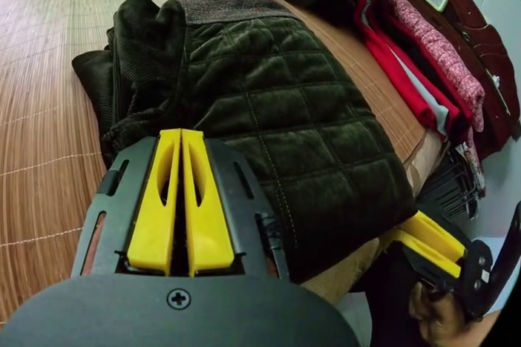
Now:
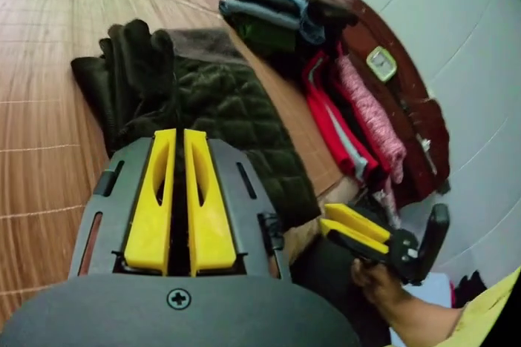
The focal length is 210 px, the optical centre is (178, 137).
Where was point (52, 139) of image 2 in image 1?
[48, 153]
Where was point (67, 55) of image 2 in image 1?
[66, 58]
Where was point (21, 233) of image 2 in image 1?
[18, 261]
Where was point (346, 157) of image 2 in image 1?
[426, 107]
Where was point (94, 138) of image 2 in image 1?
[95, 141]
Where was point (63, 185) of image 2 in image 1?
[59, 204]
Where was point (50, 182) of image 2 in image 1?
[46, 202]
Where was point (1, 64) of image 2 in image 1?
[2, 86]
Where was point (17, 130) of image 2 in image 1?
[15, 150]
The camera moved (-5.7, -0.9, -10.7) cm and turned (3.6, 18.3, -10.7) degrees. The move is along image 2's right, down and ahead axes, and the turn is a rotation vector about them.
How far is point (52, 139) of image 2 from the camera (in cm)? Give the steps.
Match in image 1: (48, 153)
Lens distortion: too large to triangulate
Depth by eye ≈ 29.8 cm
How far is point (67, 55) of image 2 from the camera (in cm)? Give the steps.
Match in image 1: (66, 58)
Lens distortion: too large to triangulate
Depth by eye ≈ 40.7 cm
